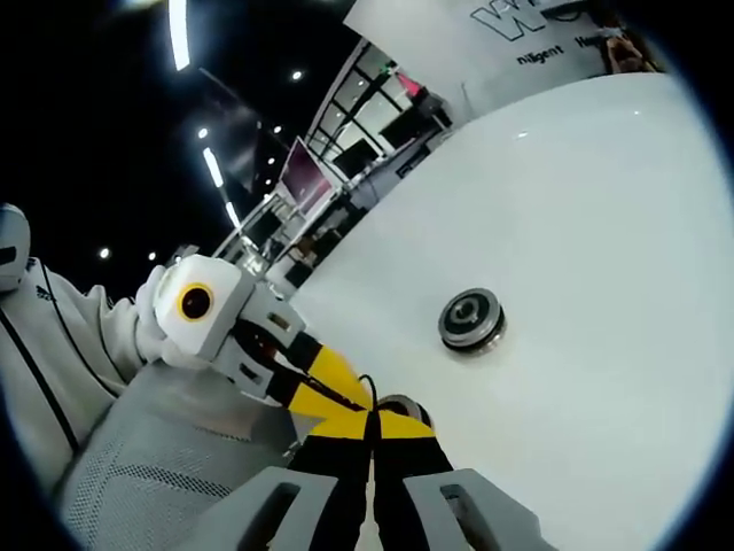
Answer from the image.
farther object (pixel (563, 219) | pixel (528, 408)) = pixel (563, 219)
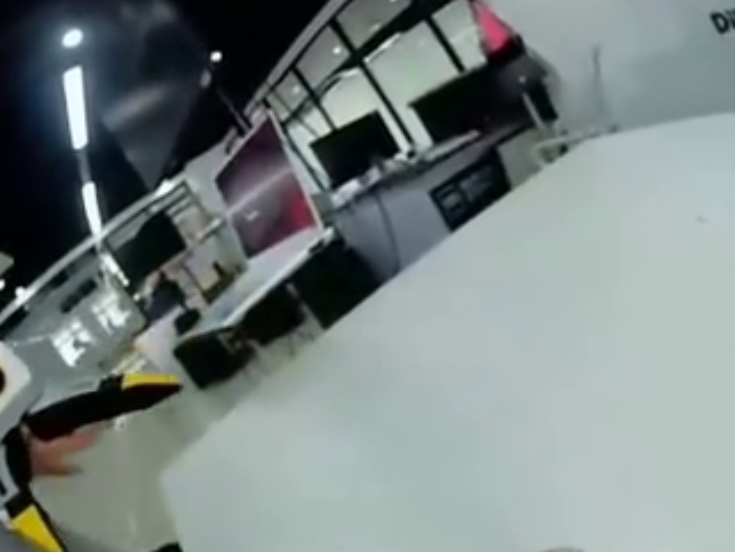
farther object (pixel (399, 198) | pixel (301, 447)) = pixel (399, 198)
